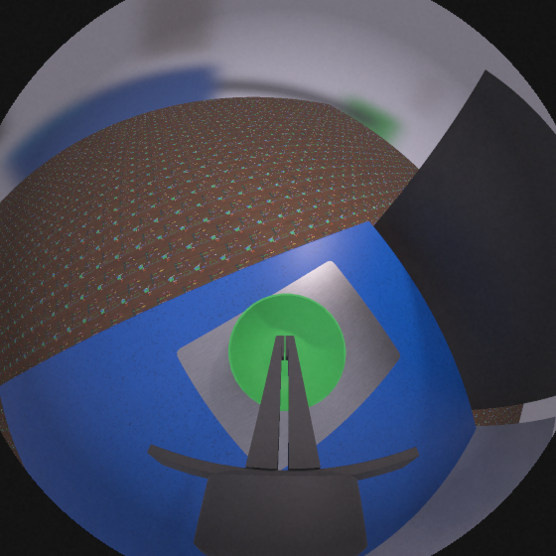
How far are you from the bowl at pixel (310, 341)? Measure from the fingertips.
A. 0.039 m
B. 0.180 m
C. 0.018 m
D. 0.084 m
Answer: B
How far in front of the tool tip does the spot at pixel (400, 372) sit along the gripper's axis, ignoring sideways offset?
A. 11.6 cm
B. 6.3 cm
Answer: A
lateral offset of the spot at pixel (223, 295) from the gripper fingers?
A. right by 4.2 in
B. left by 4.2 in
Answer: B
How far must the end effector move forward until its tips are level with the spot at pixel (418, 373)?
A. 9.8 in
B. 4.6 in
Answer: B
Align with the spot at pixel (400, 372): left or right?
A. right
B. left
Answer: A
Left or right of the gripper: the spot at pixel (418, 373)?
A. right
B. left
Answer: A
